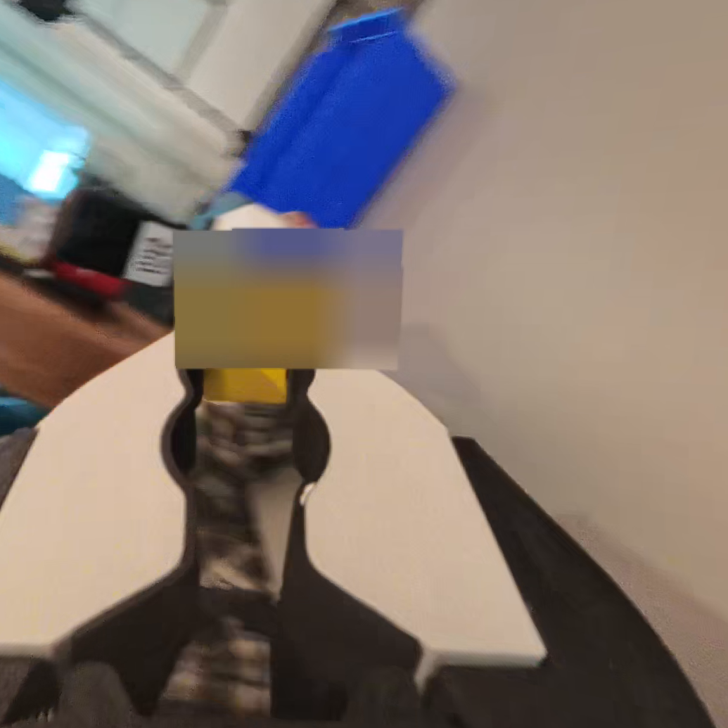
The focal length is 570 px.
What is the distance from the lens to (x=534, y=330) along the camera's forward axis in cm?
38.2

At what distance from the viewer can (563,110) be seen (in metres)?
0.47

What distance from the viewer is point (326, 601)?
0.225 ft

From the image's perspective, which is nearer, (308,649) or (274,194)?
(308,649)

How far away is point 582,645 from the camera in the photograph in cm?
7.0

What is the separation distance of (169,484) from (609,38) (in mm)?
514

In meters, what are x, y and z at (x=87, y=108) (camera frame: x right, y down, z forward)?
(-2.286, -2.089, 4.313)

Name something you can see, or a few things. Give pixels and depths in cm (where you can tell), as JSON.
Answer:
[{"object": "blue box", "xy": [344, 127], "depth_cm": 59.0}, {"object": "yellow cube", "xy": [245, 384]}]

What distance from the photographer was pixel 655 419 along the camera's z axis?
0.990 ft

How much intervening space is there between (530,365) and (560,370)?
2.1cm

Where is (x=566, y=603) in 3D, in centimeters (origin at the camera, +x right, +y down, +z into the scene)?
(2.3, 2.9, 7.4)

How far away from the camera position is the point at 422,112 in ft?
2.04

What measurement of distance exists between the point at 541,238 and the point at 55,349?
742 millimetres

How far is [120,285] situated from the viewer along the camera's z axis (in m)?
0.88

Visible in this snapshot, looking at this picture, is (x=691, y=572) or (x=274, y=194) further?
(x=274, y=194)

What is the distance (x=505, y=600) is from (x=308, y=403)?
45 millimetres

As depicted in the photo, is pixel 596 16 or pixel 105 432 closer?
pixel 105 432

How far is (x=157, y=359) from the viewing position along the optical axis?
10.6cm
